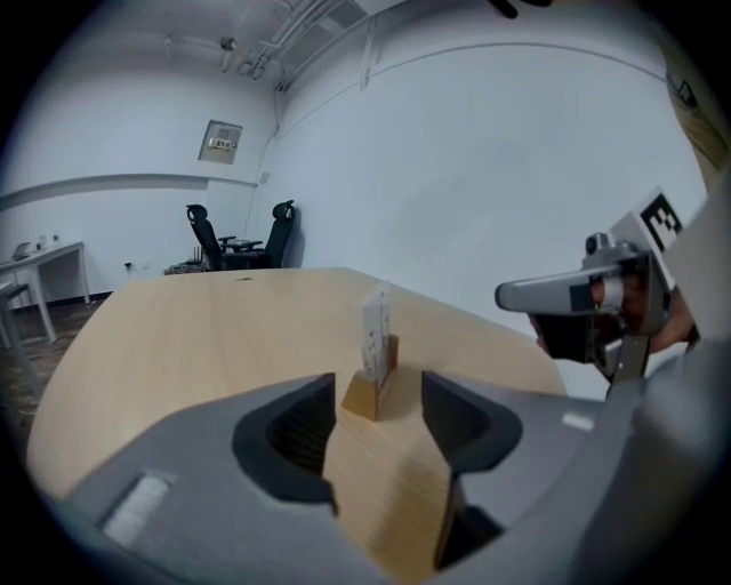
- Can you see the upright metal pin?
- no
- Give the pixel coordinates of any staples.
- staples not found
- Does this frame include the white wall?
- yes
